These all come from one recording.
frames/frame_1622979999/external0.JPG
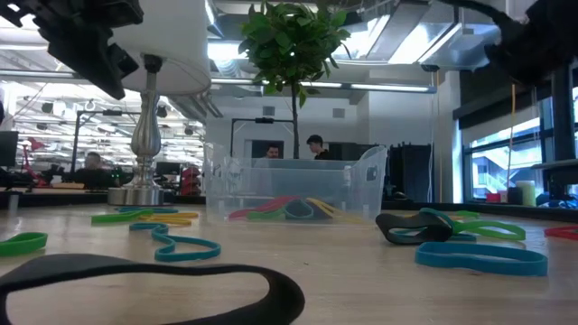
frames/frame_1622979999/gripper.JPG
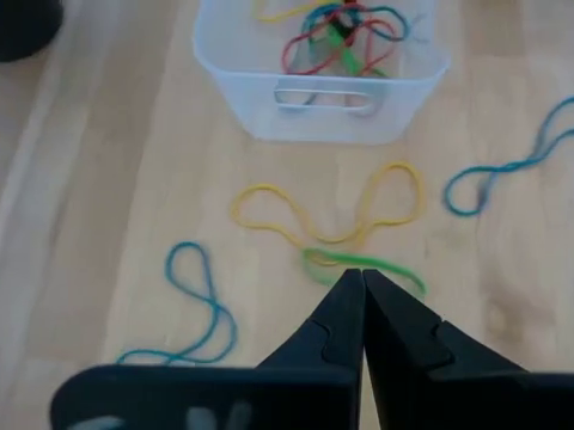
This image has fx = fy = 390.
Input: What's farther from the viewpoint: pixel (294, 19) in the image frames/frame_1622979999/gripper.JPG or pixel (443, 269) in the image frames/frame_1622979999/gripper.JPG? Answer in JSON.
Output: {"answer": "pixel (294, 19) in the image frames/frame_1622979999/gripper.JPG"}
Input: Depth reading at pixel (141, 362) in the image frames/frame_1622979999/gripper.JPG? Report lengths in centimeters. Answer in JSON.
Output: {"answer_cm": 24.3}
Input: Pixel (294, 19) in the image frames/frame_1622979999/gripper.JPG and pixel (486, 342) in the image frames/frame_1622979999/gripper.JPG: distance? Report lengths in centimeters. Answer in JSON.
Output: {"answer_cm": 28.0}
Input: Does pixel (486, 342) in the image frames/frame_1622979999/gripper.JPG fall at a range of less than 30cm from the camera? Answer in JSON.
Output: {"answer": true}
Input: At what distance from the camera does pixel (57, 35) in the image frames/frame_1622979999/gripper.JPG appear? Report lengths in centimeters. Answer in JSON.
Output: {"answer_cm": 33.0}
